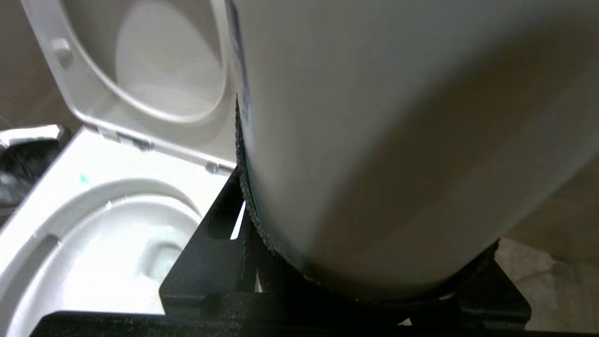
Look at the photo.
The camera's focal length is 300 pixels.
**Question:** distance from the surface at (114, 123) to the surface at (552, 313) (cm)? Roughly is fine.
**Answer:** Looks like 121 cm.

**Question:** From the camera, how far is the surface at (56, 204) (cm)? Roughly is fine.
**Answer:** Depth: 51 cm.

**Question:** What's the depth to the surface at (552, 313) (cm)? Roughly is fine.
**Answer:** Its depth is about 86 cm.

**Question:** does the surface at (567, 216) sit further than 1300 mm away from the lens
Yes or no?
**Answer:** No.

